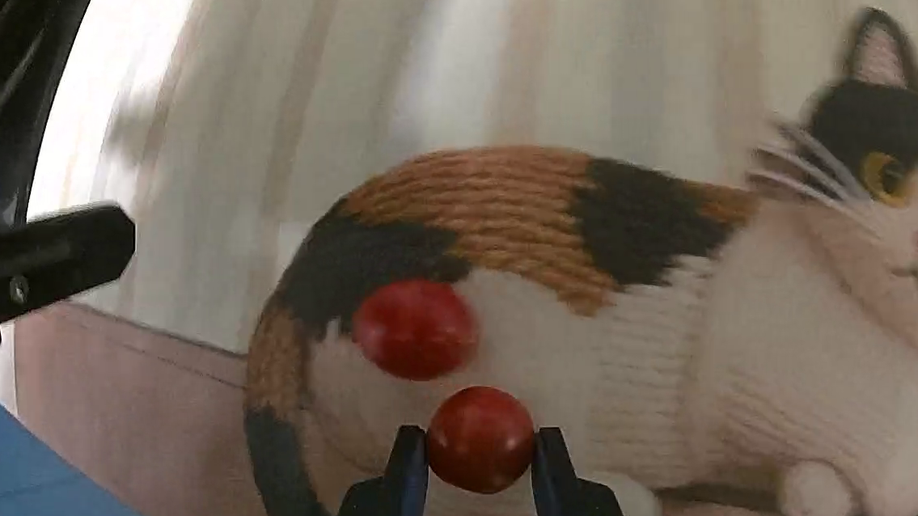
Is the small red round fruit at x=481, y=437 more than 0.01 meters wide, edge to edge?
yep

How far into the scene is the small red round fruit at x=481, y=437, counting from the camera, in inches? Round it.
4

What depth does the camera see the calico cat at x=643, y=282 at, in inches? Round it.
5

